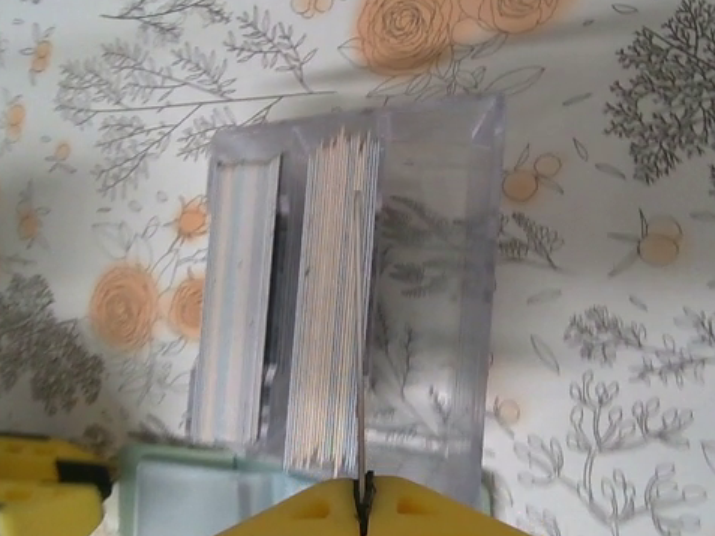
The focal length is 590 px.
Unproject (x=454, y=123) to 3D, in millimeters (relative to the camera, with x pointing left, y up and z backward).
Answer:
(-35, 52, -211)

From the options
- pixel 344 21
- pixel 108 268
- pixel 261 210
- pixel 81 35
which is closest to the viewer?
pixel 261 210

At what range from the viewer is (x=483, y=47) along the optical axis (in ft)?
0.69

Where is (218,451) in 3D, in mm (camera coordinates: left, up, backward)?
(57, -75, -237)

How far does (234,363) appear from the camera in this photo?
0.17 meters

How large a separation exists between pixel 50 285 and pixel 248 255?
6.36 inches

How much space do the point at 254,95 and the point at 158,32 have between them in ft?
0.21

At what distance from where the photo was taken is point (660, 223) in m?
0.18

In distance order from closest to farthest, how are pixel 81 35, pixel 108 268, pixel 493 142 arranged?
pixel 493 142 < pixel 108 268 < pixel 81 35

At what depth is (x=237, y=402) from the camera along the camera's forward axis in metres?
0.17

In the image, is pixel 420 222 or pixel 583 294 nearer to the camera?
pixel 583 294

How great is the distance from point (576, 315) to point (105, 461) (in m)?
0.21

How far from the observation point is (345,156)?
16.0 centimetres

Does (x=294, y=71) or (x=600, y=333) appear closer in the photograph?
(x=600, y=333)

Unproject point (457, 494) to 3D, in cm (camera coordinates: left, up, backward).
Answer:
(-3.4, -7.8, -19.9)

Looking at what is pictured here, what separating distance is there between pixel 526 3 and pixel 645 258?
0.10 metres

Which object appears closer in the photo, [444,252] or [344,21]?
[444,252]

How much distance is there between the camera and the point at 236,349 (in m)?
0.17

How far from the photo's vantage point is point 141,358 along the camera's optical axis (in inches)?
10.14

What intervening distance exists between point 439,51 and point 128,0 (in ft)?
0.53

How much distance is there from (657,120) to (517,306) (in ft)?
0.24

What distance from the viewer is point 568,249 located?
0.19 metres

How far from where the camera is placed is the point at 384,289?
21.6cm
